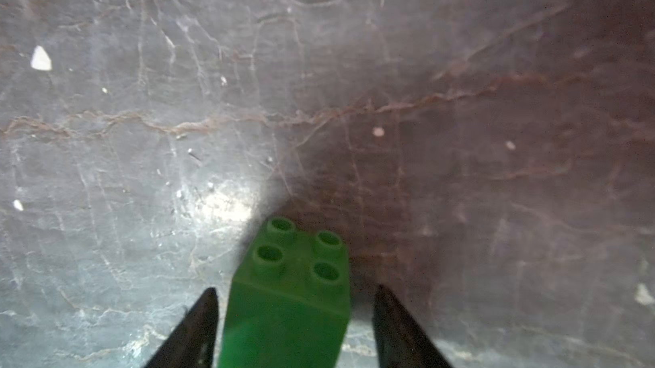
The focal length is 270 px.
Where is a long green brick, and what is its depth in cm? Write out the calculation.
Position in the image: (288, 315)
Edge pixels: (228, 302), (347, 323)
Span in pixels = √((347 − 228)² + (323 − 302)²) = 121 px
Actual span ≈ 3.1 cm
Distance from the camera = focal length × actual span ÷ span in pixels = 270 × 3.1 ÷ 121 = 6.9 cm
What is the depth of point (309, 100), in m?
0.088
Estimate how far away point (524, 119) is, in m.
0.079
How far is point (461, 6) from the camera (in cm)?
7.6
